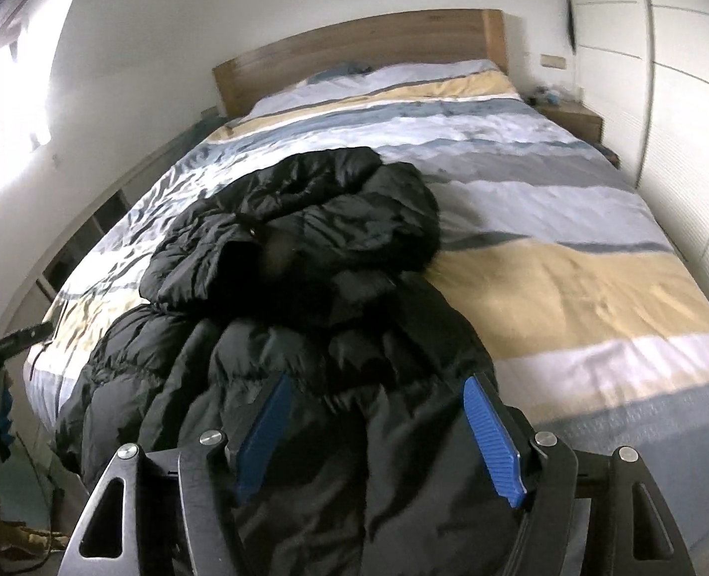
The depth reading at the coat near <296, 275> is 31.6 centimetres.
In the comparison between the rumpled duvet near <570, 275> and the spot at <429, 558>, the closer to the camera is the spot at <429, 558>.
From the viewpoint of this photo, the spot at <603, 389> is 21.2 centimetres away.
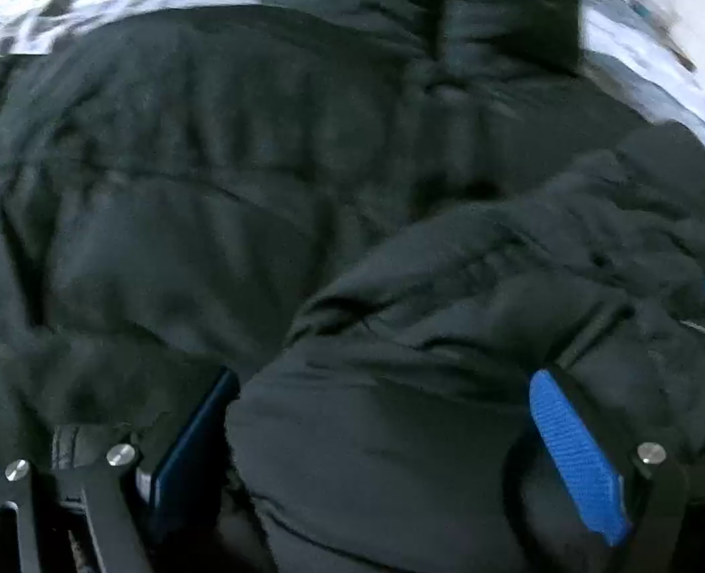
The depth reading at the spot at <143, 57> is 17.4 centimetres.
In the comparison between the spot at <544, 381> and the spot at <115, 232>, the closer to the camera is the spot at <544, 381>.
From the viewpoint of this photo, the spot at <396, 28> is 23.2 centimetres away.
